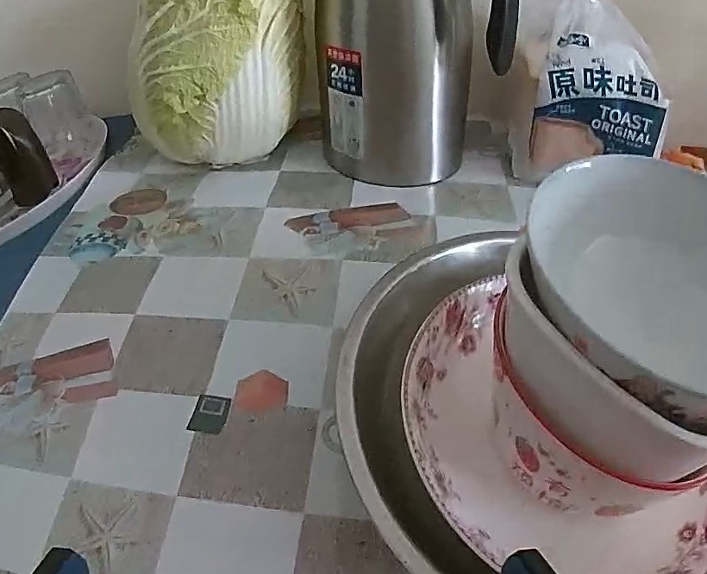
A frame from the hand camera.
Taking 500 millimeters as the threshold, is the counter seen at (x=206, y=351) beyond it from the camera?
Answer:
no
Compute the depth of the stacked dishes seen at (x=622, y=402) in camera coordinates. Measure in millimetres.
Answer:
roughly 129 millimeters
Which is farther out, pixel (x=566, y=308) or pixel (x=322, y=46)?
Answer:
pixel (x=322, y=46)
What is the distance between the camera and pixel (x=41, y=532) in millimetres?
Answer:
roughly 222 millimeters
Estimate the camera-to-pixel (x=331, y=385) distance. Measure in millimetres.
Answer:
roughly 296 millimeters
